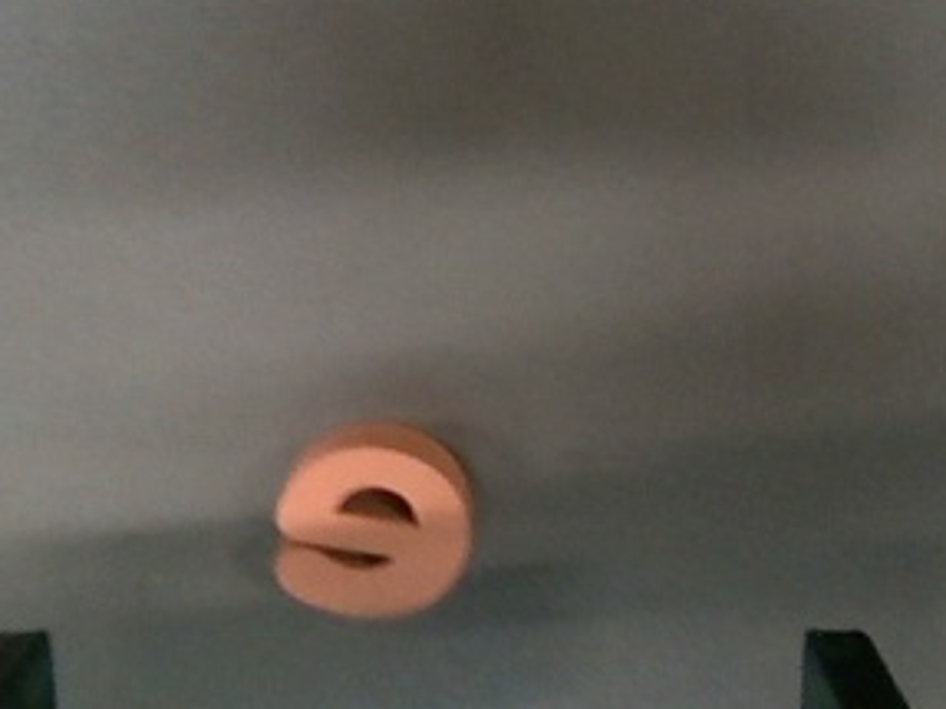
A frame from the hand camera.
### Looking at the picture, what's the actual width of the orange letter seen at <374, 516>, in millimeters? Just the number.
25

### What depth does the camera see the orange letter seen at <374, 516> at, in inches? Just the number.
6.6

